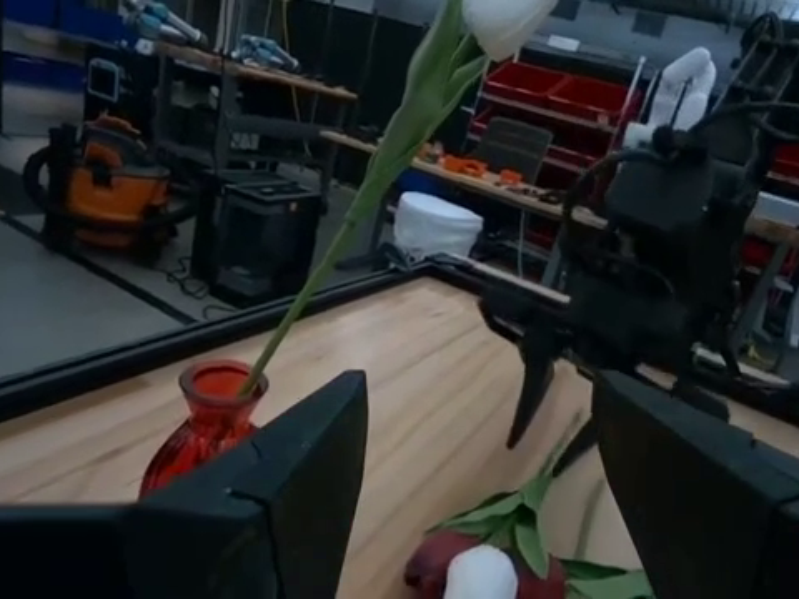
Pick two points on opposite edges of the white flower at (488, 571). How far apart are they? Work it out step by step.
Actual size: about 3.4 cm
Edges: (448, 571), (515, 571)
Size in the image = 515 - 448 = 67 px
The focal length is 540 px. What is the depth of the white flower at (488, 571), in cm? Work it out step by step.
Depth = focal length * actual size / size in the image = 540 * 3.4 / 67 = 27.4 cm
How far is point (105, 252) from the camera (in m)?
2.64
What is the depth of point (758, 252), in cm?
269.9
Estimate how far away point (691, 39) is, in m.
4.33
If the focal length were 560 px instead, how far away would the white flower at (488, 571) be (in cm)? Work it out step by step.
Depth = focal length * actual size / size in the image = 560 * 3.4 / 67 = 28.4 cm
